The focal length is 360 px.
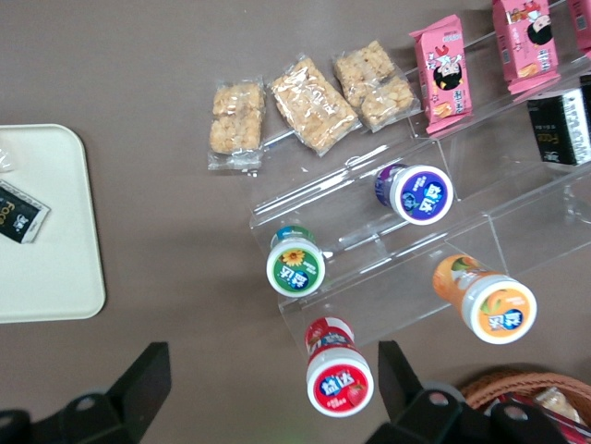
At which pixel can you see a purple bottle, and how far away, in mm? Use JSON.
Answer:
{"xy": [421, 194], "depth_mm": 324}

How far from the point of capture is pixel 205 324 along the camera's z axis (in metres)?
0.52

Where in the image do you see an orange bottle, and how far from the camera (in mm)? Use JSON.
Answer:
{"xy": [495, 307], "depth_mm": 282}

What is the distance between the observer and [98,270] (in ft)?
1.61

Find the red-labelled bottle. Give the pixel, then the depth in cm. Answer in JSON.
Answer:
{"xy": [338, 379], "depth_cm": 28.7}

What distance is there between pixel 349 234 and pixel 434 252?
6.14 inches

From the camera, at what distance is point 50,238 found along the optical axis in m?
0.48

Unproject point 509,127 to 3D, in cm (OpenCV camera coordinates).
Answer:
(29.0, -13.2, 48.7)

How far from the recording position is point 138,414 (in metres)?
0.11

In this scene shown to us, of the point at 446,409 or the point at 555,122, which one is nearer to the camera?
the point at 446,409

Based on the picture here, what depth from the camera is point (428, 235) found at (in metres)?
0.51

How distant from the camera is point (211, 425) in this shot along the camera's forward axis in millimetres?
553

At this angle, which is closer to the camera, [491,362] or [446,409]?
[446,409]

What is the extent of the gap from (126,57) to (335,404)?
1.533ft

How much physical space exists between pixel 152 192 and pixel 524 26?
49.7cm

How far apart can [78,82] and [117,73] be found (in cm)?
5.2

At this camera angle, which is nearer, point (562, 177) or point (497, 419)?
point (497, 419)

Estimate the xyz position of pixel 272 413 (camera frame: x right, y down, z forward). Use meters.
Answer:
(-0.042, 0.300, 0.554)

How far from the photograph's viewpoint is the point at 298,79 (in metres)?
0.43

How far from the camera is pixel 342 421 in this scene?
1.845 feet
